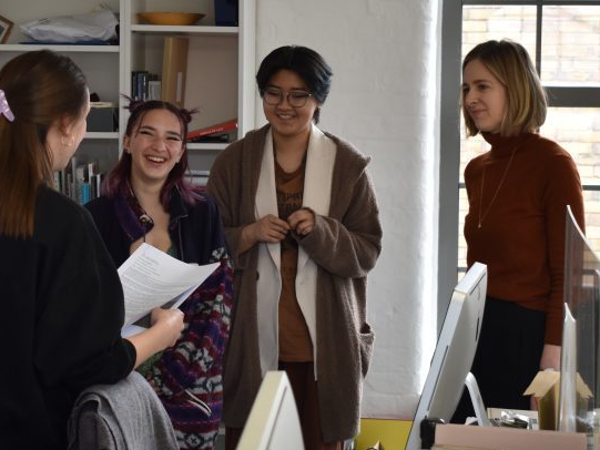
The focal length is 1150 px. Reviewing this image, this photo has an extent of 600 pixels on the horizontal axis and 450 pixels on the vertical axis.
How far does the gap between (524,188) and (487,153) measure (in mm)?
256

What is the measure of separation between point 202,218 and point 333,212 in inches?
25.1

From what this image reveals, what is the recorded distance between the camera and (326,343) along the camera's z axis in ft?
11.0

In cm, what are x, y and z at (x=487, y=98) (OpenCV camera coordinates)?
(56, -38, 345)

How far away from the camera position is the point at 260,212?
3.43 metres

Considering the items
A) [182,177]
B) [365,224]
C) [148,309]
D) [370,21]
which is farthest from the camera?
[370,21]

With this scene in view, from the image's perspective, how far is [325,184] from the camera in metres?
3.44

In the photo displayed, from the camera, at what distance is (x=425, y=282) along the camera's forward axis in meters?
4.51

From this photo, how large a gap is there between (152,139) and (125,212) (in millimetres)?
195

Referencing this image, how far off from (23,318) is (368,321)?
2643 mm

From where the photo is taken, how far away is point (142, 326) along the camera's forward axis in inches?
105

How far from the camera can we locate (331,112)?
14.6 ft

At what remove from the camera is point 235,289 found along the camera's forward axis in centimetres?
342

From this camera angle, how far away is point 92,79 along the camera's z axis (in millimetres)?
4494

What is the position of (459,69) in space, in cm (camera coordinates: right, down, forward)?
(67, -65, 481)

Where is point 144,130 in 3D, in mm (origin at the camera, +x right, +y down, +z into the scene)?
(-389, -238, 2869)

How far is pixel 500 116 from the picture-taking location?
3459mm

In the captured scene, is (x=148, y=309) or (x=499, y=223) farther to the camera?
(x=499, y=223)

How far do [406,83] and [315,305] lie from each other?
4.38 ft

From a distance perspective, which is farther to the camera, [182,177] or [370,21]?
[370,21]

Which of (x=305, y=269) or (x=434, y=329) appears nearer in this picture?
(x=305, y=269)

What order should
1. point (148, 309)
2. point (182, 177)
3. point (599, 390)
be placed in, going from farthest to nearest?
1. point (182, 177)
2. point (148, 309)
3. point (599, 390)

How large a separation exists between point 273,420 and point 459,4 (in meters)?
4.00
